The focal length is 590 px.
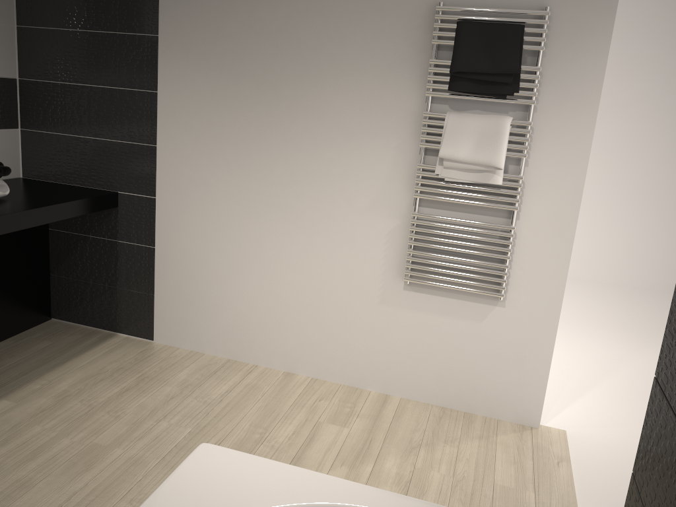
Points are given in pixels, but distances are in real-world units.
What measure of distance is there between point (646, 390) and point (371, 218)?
192 cm

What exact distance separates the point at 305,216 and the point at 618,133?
354 cm

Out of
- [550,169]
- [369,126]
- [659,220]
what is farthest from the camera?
[659,220]

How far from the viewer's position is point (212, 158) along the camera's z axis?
303 centimetres

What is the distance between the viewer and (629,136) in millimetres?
5149

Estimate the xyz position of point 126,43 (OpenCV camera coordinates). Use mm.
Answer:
(-1099, -989, 3040)

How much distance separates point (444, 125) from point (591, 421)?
1.67 m

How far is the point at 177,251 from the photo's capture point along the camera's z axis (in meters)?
3.20

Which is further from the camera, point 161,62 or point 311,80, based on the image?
point 161,62

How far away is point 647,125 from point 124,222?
14.4 ft

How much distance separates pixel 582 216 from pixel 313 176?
11.3ft

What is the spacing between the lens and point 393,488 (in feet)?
7.50

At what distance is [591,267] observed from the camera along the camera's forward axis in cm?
546

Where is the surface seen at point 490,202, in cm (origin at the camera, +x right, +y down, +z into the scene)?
(69, -14, 263)

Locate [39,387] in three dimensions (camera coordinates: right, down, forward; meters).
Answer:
(-1.42, 0.73, 2.78)

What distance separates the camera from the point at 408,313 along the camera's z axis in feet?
9.48

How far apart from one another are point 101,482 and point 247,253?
129 centimetres

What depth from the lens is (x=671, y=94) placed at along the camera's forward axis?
16.4ft

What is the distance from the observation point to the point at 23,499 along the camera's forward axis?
80.8 inches

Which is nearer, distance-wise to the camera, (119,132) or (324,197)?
(324,197)

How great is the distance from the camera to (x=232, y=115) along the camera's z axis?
295cm

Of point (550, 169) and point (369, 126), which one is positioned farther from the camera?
point (369, 126)

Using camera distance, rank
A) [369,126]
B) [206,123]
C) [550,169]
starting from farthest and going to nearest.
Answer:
[206,123] → [369,126] → [550,169]
